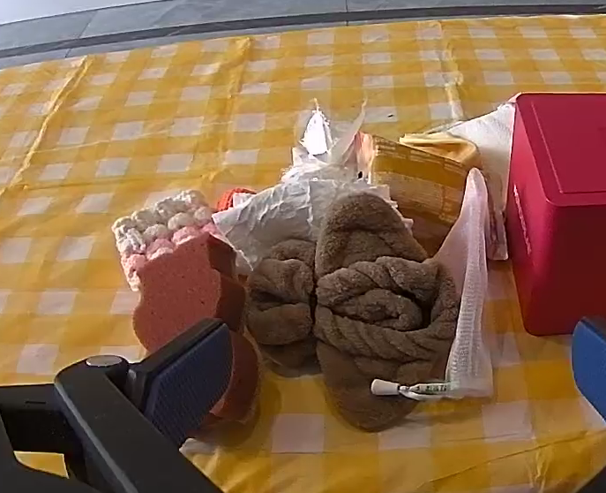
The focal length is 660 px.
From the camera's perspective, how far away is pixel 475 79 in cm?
64.5

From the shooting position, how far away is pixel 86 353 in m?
0.448

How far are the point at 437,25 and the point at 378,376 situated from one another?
1.652 ft

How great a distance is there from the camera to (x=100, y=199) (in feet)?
1.870

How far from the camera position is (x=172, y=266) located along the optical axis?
0.405 m

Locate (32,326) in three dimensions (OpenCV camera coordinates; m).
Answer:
(-0.207, 0.064, 0.470)

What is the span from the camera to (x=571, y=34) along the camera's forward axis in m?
0.697

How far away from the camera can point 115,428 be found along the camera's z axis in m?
0.085

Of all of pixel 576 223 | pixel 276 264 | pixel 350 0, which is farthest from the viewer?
pixel 350 0

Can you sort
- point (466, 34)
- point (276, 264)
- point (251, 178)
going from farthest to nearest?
point (466, 34), point (251, 178), point (276, 264)

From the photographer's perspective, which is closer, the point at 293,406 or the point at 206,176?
the point at 293,406

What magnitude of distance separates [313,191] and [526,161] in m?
0.134

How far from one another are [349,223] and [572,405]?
17.7cm

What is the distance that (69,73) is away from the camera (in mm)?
755

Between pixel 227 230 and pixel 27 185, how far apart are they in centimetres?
29.3

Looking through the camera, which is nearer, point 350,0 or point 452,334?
point 452,334

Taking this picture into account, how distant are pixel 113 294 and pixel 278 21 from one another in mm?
1364

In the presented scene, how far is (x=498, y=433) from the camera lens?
0.370 metres

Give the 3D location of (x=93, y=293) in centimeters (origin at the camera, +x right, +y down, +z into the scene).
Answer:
(-16.2, 3.8, 48.9)

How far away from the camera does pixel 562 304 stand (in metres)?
0.390

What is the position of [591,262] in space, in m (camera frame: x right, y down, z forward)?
(0.170, 0.012, 0.364)

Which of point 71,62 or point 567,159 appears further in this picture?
point 71,62

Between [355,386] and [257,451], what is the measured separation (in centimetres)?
7.3
